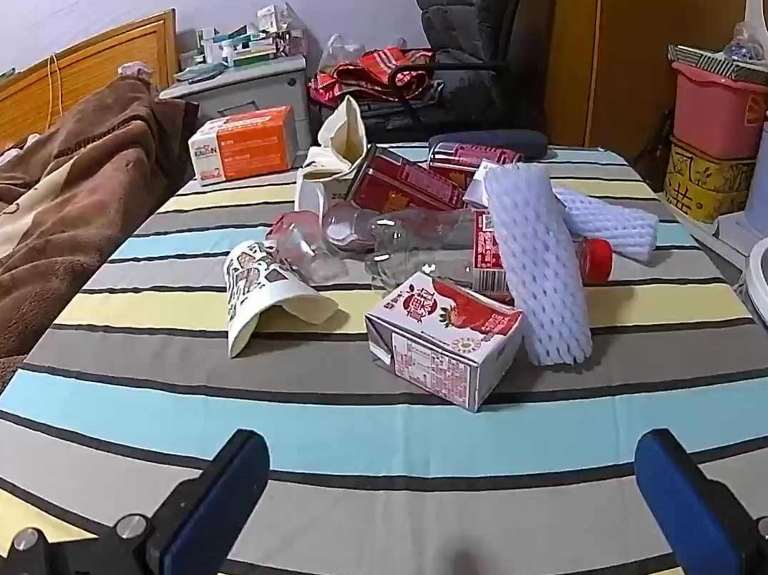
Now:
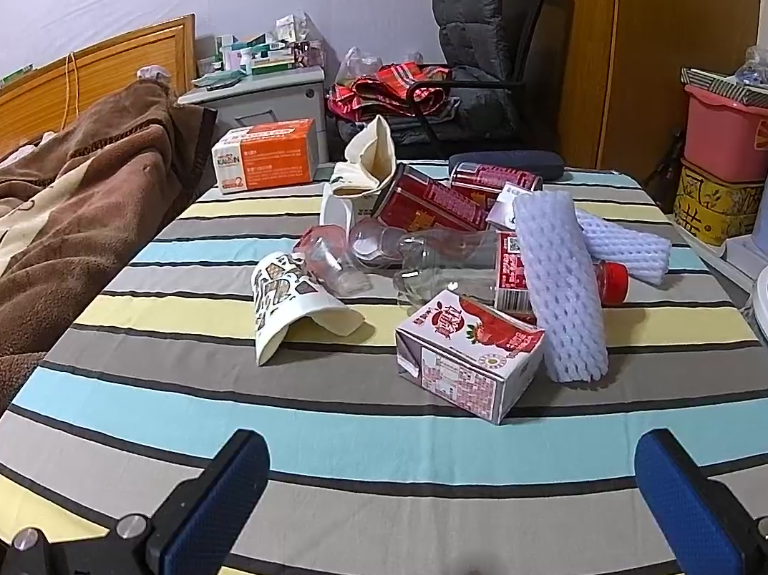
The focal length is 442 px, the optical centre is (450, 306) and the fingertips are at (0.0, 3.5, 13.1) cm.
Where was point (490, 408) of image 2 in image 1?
[466, 394]
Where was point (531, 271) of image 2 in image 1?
[506, 249]
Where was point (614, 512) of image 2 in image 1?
[601, 503]
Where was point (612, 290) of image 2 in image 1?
[595, 268]
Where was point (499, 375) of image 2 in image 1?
[472, 360]
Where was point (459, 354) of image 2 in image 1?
[430, 338]
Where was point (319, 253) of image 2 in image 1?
[293, 240]
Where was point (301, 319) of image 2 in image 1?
[271, 307]
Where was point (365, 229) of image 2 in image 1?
[339, 213]
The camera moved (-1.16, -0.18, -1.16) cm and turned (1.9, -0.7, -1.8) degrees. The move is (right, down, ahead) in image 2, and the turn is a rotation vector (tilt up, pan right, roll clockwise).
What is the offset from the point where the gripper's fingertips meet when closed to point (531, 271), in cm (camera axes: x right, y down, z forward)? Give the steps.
Same point in image 1: (506, 249)
Lens distortion: small
With the camera's turn undone = (506, 249) rotated by (-1.9, 0.7, 1.8) degrees = (513, 266)
Shift in x = 513 - 531 = -18 px
Pixels from centre = 513 - 450 = 63 px
Depth = (focal length × move right - pixels from centre × move ahead) / shift = (442 × (-1.16) - 63 × (-1.16)) / (-18) = (-512.72 - (-73.08)) / (-18) = -439.64 / (-18) = 24.4 cm
Right of the camera = (x - centre x) × depth / focal length = (531 - 450) × 24.4 / 442 = 4.5 cm
Down from the camera = (y - centre y) × depth / focal length = (271 - 306) × 24.4 / 442 = -1.9 cm
From the fingertips = (right, down, depth) - fingertips = (4.5, -1.9, 24.4) - (0.0, 3.5, 13.1) = (4.5, -5.4, 11.3) cm
Would the fingertips close on that exact spot? no
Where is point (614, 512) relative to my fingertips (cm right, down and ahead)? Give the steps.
Same point in image 1: (601, 503)
Lens distortion: too large to triangulate
Depth by eye ≈ 18.3 cm
Right of the camera ≈ 7.8 cm
Down from the camera ≈ 9.8 cm
From the fingertips = (right, down, depth) - fingertips = (7.8, 9.8, 18.3) - (0.0, 3.5, 13.1) = (7.8, 6.3, 5.2) cm
Would the fingertips close on that exact spot? no
